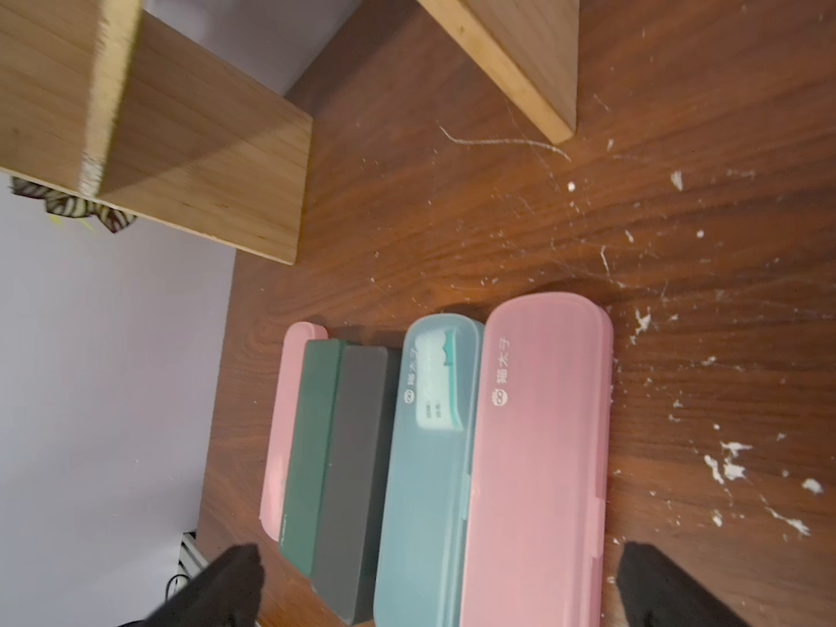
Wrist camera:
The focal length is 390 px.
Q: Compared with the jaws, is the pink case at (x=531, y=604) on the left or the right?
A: right
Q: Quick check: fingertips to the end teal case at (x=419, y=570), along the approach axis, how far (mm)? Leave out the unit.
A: 109
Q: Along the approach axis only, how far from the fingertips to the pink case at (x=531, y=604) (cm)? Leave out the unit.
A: 6.2
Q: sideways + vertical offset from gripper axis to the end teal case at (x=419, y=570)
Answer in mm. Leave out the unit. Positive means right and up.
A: [-9, -152]
